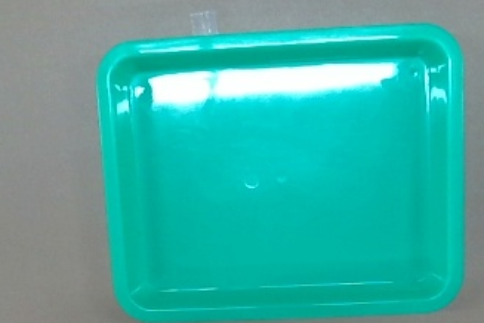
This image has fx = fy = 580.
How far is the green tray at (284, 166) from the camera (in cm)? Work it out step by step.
Real size ≈ 32.8 cm
Opposite edges: (106, 181), (462, 166)
Apparent size = √((462 - 106)² + (181 - 166)²) = 356 px
Distance from the camera = focal length · real size / apparent size = 580 · 32.8 / 356 = 53.4 cm
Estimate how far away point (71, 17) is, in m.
0.544
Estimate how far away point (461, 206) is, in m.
0.532
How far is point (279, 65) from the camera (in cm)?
54.2
